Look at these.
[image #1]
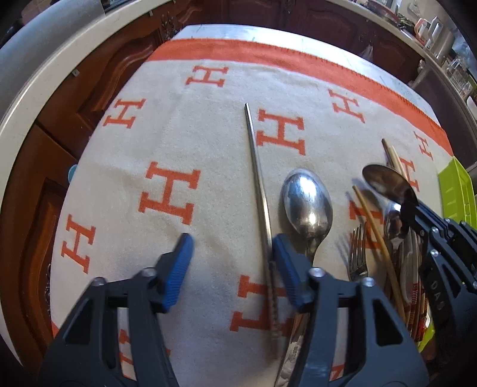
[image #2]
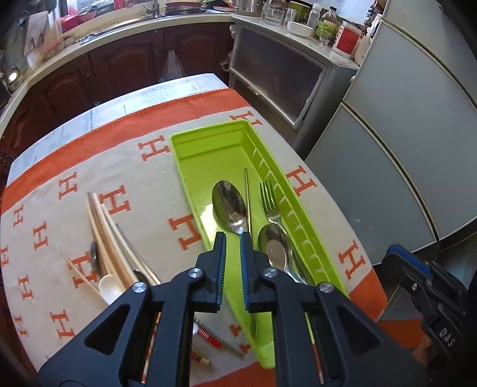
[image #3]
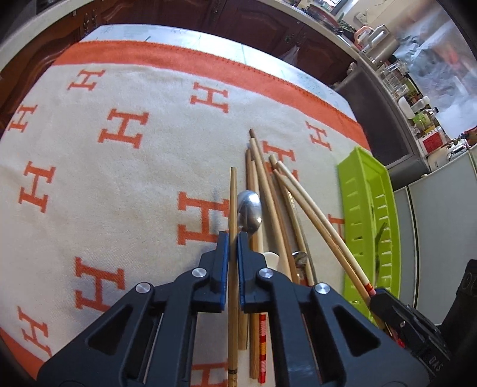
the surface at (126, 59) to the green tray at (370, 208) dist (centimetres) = 37.5
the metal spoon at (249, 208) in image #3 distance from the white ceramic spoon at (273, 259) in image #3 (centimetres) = 4.7
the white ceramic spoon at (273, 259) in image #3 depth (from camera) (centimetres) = 14.0
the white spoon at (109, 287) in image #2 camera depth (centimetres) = 15.0
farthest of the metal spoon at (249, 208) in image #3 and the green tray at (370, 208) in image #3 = green tray
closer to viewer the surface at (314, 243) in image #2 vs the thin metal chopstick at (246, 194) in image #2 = surface at (314, 243) in image #2
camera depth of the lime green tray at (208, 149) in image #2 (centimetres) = 27.0
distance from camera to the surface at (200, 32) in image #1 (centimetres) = 25.0
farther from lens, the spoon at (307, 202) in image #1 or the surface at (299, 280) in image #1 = spoon at (307, 202) in image #1
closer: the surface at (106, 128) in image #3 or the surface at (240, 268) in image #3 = surface at (240, 268) in image #3
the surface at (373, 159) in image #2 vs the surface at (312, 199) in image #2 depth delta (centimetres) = 17.5
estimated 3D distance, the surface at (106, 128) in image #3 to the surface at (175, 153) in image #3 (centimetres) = 7.8
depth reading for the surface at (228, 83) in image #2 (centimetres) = 101.4
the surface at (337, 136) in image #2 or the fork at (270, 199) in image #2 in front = fork at (270, 199) in image #2
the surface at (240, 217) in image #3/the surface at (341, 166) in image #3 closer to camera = surface at (240, 217) in image #3
